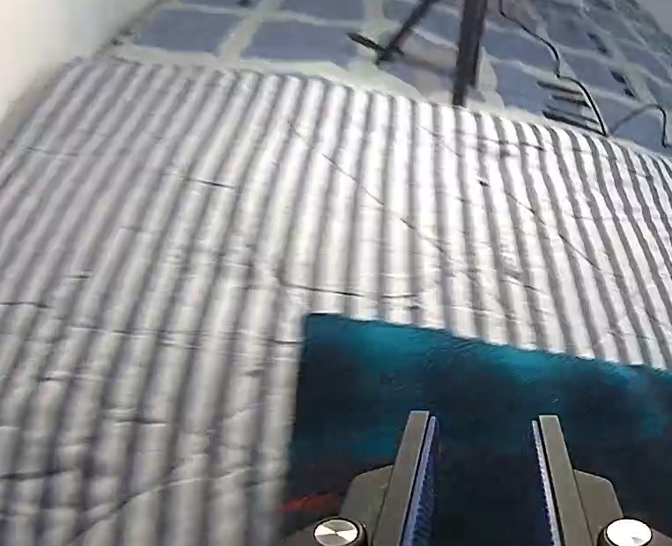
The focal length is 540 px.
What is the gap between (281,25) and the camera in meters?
0.644

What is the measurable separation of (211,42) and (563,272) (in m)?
0.469

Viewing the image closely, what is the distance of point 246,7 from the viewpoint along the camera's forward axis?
0.674 metres

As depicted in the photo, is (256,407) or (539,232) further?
(539,232)

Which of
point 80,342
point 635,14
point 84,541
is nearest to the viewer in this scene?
point 84,541

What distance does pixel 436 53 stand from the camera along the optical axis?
0.648m

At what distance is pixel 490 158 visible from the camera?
1.611ft

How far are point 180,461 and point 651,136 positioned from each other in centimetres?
66.5

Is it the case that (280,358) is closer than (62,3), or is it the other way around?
(280,358)

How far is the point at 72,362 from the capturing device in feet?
0.881

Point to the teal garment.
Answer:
[567,388]

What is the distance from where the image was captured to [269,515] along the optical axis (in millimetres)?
231

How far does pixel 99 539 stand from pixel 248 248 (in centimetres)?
19.9

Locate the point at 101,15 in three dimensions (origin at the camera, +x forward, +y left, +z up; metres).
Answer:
(0.563, 0.303, 0.303)

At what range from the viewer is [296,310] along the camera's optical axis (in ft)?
1.069

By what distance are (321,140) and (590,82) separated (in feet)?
1.566

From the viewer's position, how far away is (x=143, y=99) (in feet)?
1.533

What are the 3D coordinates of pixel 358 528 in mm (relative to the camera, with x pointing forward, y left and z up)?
(78, -2, -39)
